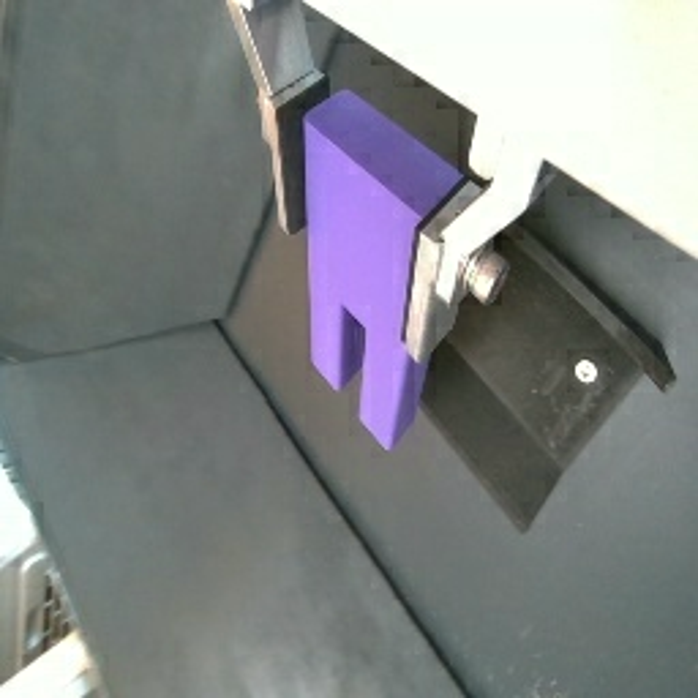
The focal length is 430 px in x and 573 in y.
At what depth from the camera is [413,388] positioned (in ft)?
0.55

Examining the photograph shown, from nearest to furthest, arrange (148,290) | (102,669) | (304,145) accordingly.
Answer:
1. (304,145)
2. (102,669)
3. (148,290)

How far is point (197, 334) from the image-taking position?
42.5cm

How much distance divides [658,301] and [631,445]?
64 mm

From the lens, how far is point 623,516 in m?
0.25

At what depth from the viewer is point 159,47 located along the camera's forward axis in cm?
31.3

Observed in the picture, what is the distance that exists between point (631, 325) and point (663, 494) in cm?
8.1

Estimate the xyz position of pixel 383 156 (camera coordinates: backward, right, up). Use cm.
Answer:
(-12.5, 1.2, 4.2)

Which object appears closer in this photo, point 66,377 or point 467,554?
point 467,554

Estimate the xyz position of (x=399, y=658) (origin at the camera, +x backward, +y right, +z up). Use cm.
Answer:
(-32.2, 4.4, -17.7)

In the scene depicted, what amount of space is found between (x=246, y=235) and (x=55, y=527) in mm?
251

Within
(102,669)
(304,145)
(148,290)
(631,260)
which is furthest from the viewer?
(148,290)

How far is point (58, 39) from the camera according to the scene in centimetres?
30.8

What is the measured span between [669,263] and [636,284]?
0.054ft

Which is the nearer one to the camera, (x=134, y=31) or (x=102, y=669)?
(x=134, y=31)

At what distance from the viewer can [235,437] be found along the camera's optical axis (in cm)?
38.7

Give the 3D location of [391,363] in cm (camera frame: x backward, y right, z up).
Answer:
(-15.5, 1.8, -0.4)

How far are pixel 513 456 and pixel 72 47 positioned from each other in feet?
1.24

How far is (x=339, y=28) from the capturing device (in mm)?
321

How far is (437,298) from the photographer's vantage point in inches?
4.52

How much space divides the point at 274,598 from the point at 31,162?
33.1 centimetres

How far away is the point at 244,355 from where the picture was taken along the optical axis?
41.7 cm

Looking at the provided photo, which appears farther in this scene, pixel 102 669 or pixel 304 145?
pixel 102 669
